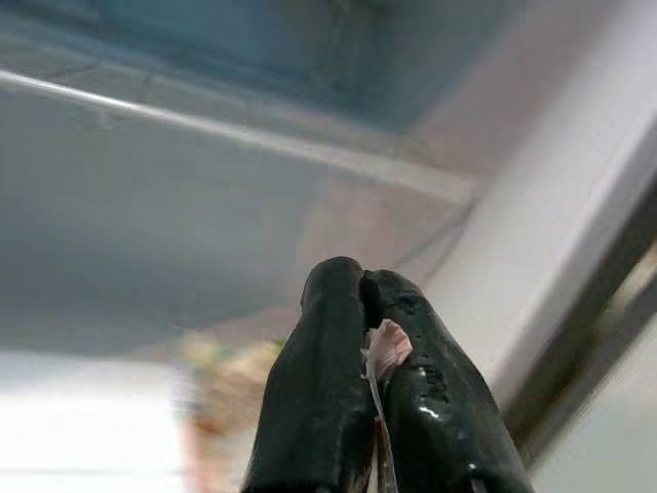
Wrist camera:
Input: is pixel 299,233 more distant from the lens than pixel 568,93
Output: yes
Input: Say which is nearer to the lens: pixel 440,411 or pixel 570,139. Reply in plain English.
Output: It looks like pixel 440,411 is nearer.
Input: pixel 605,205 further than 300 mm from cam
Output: no
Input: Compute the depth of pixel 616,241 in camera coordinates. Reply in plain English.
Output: 149 mm.
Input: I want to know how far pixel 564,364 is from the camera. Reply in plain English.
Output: That's 161 mm.
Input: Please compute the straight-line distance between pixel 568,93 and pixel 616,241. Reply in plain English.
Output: It comes to 69 mm.
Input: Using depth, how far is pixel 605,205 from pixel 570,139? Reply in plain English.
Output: Estimated: 35 mm.
